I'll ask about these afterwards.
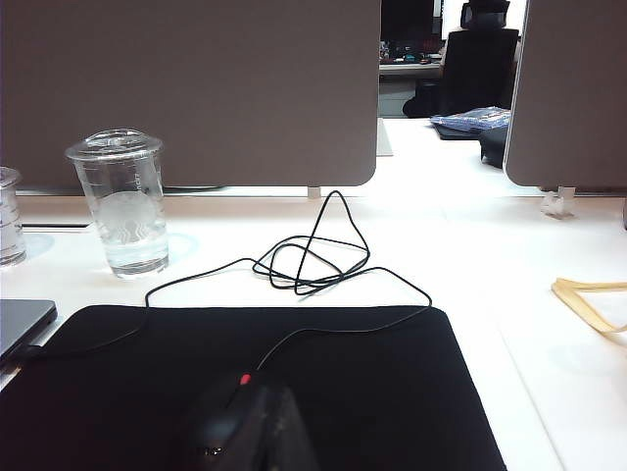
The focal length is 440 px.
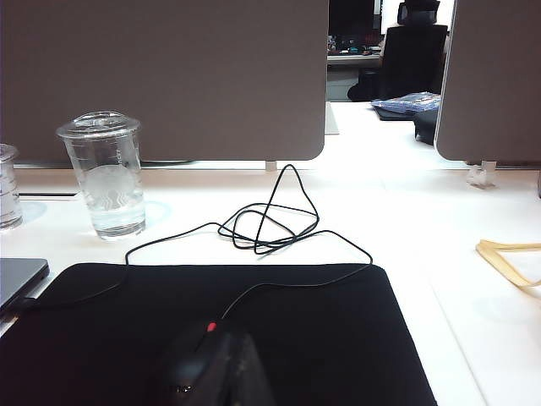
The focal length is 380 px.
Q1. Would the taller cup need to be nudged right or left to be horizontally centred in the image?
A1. right

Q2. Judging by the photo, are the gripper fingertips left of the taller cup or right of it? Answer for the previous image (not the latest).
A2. right

